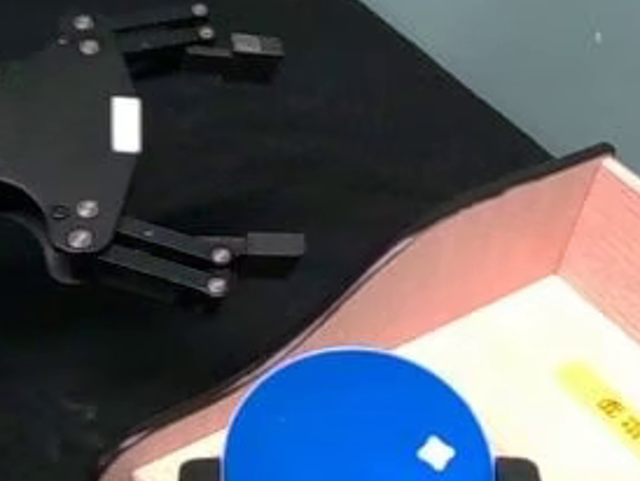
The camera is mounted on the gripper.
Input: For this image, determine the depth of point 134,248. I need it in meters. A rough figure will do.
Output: Approximately 0.28 m.
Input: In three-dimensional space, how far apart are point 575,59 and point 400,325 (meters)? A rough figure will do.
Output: Just about 0.29 m.
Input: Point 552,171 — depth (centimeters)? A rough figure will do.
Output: About 30 cm.
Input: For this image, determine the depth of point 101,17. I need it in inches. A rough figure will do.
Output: Point 101,17 sits about 12 in away.
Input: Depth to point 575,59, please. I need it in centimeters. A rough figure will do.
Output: The camera is 53 cm from point 575,59.
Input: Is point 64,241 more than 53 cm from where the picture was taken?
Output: nope
